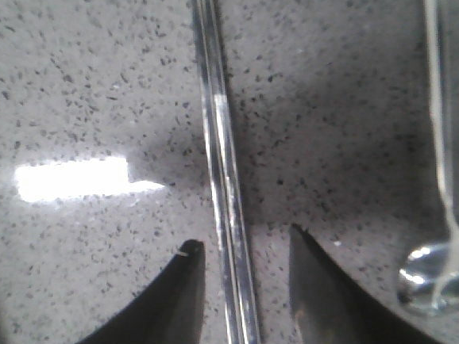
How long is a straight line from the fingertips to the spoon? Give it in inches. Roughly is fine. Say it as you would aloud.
four inches

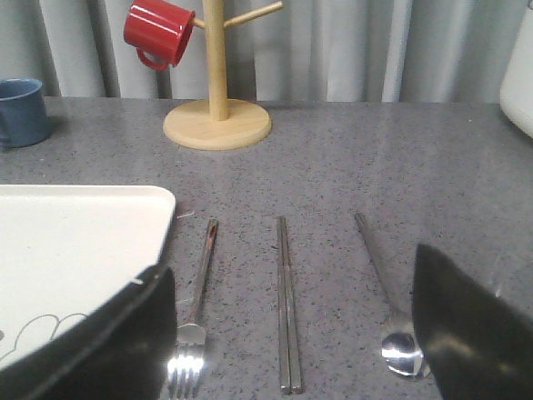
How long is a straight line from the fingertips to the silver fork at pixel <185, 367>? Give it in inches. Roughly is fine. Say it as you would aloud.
nine inches

